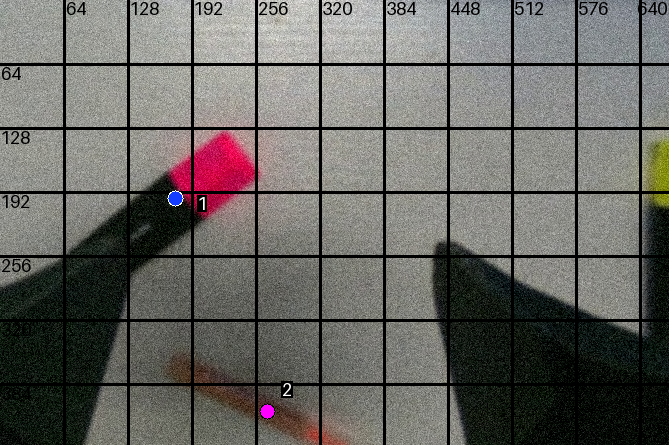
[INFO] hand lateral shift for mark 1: left by 4.9 cm
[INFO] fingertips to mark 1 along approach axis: 6.8 cm
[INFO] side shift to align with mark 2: left by 1.0 cm
